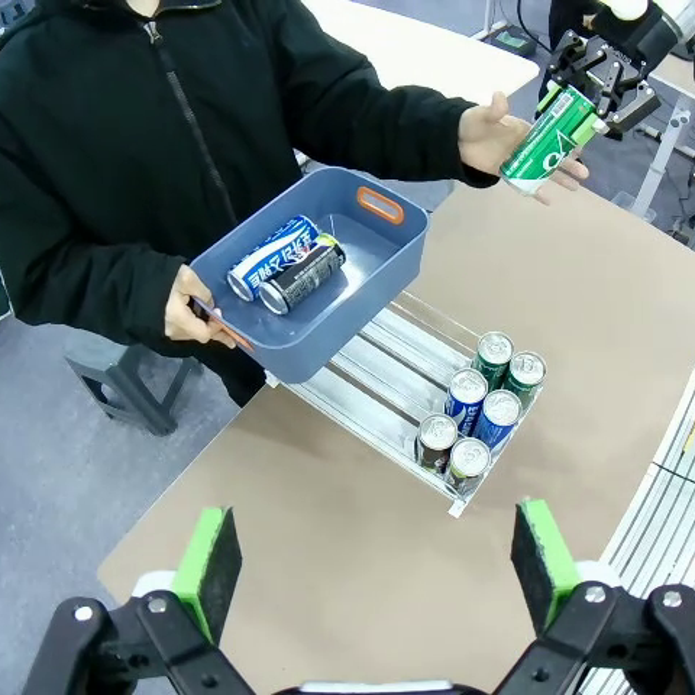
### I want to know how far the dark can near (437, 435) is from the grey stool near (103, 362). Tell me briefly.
Estimated: 118.6cm.

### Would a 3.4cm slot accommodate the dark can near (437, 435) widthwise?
nope

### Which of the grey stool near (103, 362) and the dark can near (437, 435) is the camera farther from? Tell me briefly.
The grey stool, by depth.

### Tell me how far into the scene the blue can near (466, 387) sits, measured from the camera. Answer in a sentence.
The blue can near (466, 387) sits about 68.4cm away.

